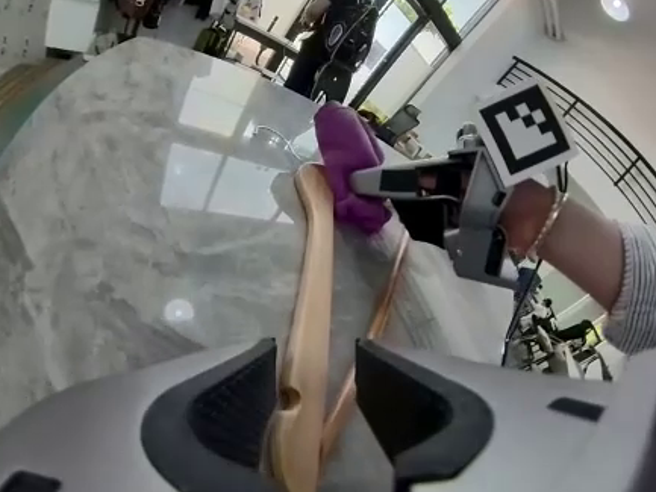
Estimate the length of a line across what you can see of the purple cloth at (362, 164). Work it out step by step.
Physical size ≈ 6.2 cm
Edge pixels: (326, 174), (382, 160)
Apparent size = √((382 − 326)² + (174 − 160)²) = 58 px
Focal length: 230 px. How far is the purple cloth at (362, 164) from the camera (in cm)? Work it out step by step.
Distance = focal length × physical size ÷ apparent size = 230 × 6.2 ÷ 58 = 24.6 cm
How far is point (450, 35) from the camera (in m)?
3.078
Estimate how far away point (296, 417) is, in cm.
9.1
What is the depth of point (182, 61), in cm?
28.7
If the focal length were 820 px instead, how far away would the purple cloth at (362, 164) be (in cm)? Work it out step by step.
Distance = focal length × physical size ÷ apparent size = 820 × 6.2 ÷ 58 = 87.7 cm
